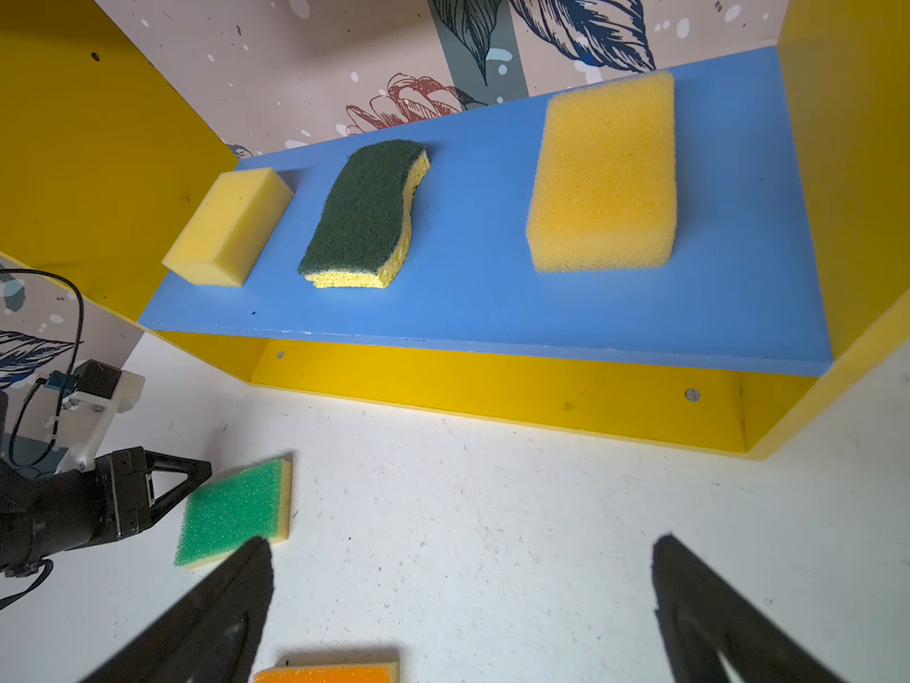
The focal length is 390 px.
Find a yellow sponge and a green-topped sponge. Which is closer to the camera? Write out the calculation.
Yellow sponge: at (602, 212), depth ≈ 18.7 cm
Green-topped sponge: at (356, 252), depth ≈ 24.4 cm
Compare the depths: 18.7 < 24.4
Closer: yellow sponge
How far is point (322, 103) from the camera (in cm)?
53.3
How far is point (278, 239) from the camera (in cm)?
32.9
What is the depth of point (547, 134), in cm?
22.6
